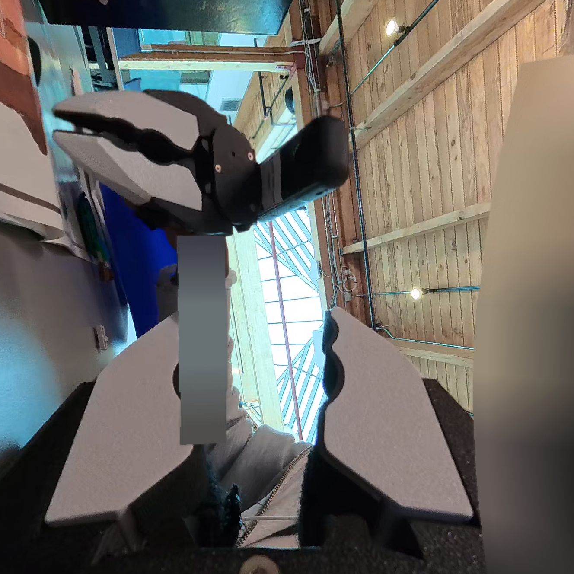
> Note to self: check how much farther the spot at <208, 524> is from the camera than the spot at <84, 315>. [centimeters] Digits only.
3.5
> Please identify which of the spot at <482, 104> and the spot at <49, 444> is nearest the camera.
spot at <49, 444>
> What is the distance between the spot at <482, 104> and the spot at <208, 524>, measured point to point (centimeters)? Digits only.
367.2
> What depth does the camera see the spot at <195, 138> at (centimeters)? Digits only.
25.3
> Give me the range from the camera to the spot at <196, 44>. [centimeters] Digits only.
481.3
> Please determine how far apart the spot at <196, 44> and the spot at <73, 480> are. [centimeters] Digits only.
573.6
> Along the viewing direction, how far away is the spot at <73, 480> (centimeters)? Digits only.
6.0
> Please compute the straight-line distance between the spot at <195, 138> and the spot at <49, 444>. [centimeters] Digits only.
22.9
